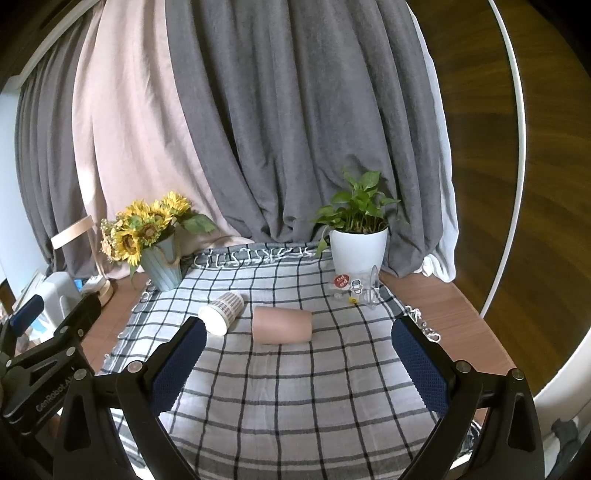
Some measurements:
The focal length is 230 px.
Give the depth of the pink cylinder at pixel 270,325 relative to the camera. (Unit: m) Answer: 0.382
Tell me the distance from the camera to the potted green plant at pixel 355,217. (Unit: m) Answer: 0.493
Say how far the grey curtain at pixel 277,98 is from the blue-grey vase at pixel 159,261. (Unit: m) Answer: 0.520
